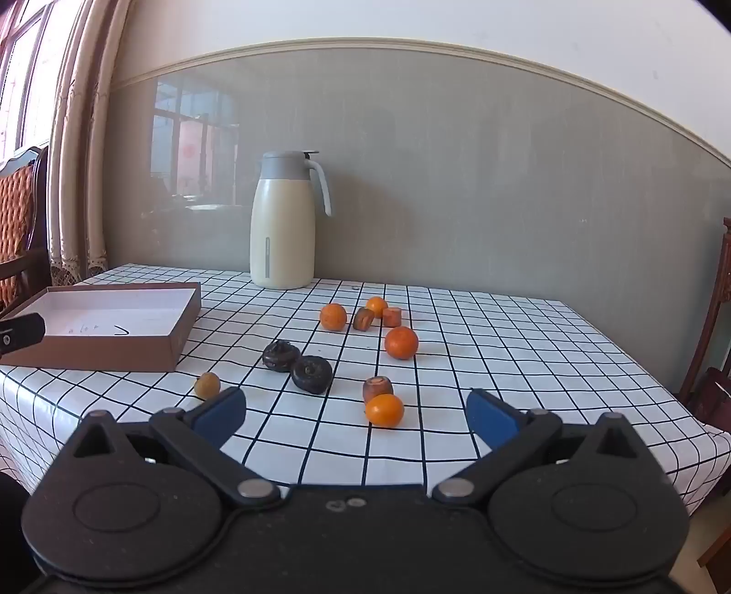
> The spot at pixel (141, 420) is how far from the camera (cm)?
26.7 cm.
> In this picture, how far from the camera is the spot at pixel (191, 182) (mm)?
751 mm.
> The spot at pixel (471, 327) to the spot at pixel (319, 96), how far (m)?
0.597 m.
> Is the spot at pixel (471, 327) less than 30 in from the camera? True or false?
True.
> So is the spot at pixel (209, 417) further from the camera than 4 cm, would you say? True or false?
True.
